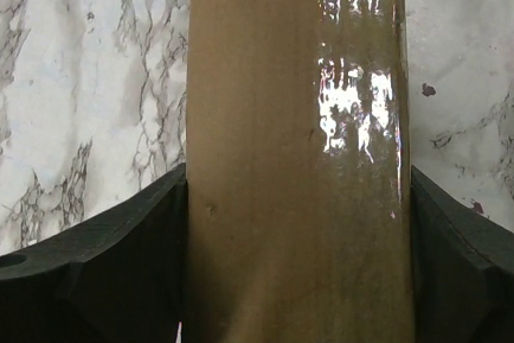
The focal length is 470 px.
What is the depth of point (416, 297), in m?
0.115
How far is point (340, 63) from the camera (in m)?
0.124
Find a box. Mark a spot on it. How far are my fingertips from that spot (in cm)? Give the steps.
Where the fingertips would meet: at (297, 176), depth: about 14.9 cm
Box: at (300, 277), depth: about 11.7 cm
Forward = object depth - fingertip depth = 11.7 - 14.9 = -3.2 cm
Right of the fingertips: about 0.2 cm
Down from the fingertips: about 2.1 cm
Straight-line distance = sqrt(forward^2 + right^2 + down^2) = sqrt((-3.2)^2 + 0.2^2 + 2.1^2) = 3.8 cm
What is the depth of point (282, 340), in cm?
11.5
